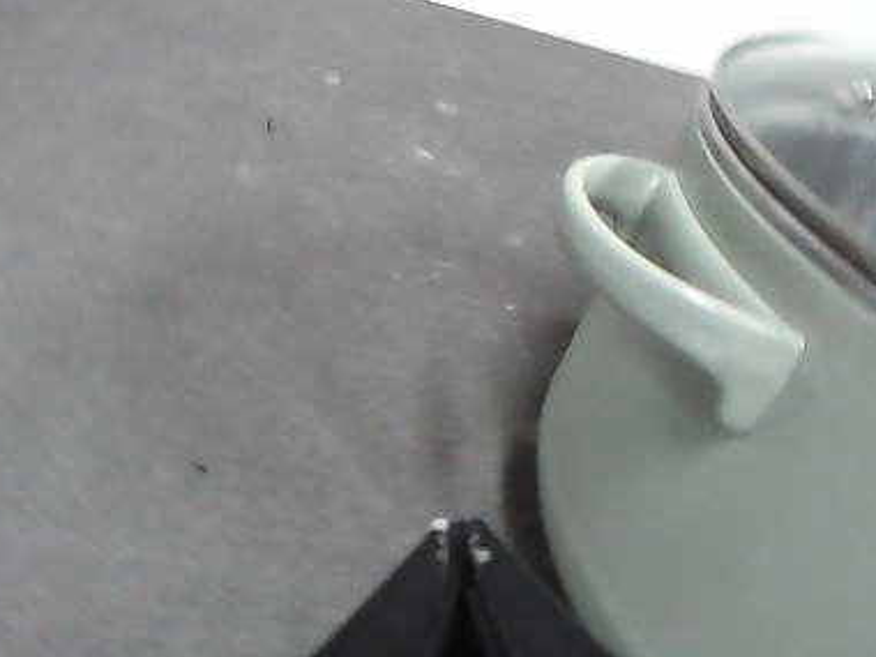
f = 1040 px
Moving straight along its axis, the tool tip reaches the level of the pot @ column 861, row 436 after 2.5 in.
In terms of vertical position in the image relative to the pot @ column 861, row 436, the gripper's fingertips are further down.
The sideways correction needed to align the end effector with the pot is 3.0 in to the right.
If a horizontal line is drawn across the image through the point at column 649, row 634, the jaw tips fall above it.
